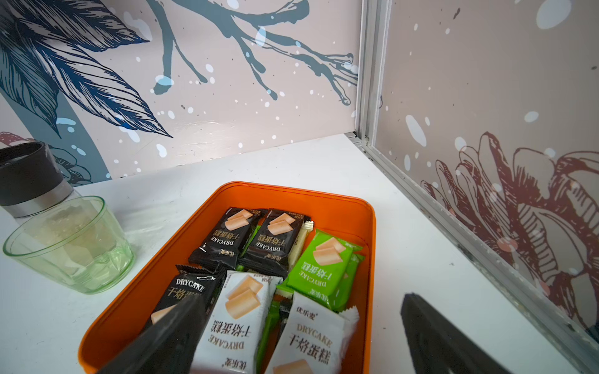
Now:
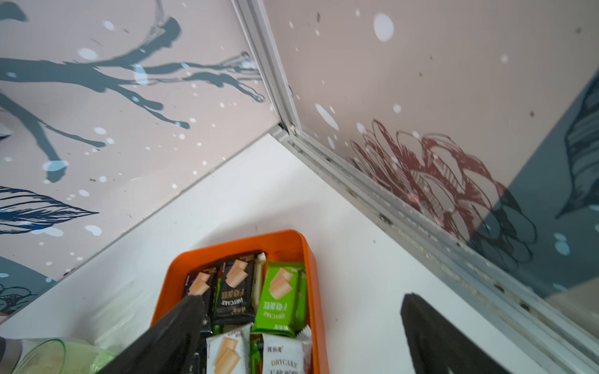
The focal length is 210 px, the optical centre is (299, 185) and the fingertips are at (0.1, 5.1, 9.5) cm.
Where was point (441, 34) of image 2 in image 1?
out of view
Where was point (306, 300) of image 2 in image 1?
[353, 285]
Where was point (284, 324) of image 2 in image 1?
[323, 293]
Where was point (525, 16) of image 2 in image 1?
out of view
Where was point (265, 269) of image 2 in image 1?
[311, 235]
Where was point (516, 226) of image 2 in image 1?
out of view
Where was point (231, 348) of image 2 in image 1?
[253, 290]
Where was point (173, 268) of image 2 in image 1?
[219, 194]
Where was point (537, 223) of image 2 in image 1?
out of view
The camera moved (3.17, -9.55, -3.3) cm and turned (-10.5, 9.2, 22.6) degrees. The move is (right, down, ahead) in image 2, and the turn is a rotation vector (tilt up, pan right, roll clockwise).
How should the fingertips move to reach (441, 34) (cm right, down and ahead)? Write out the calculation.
In image 1: out of view, so can't triangulate
Depth: about 17.5 cm
Right of the camera: about 11.9 cm
Down from the camera: about -11.8 cm
From the fingertips = (right, down, depth) - fingertips = (11.9, -11.8, 17.5) - (0.1, 5.1, 9.5) = (11.8, -16.9, 8.0) cm
Would closing now pinch that exact spot? no
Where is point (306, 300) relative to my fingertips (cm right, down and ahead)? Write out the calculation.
In image 1: (353, 285)
Lens distortion: small
Corrected for the turn = (353, 285) rotated by (10.5, -9.2, -22.6) degrees = (341, 220)
Shift in y = 220 - 300 = -80 px
Pixels from centre = 220 - 185 = 35 px
Depth = (focal length * move down - pixels from centre * move ahead) / shift = (210 * (-9.55) - 35 * (-3.3)) / (-80) = (-2005.5 - (-115.5)) / (-80) = -1890 / (-80) = 23.6 cm
Right of the camera: about 0.8 cm
Down from the camera: about 12.1 cm
From the fingertips = (right, down, depth) - fingertips = (0.8, 12.1, 23.6) - (0.1, 5.1, 9.5) = (0.7, 7.0, 14.1) cm
Would closing now pinch that exact spot? no
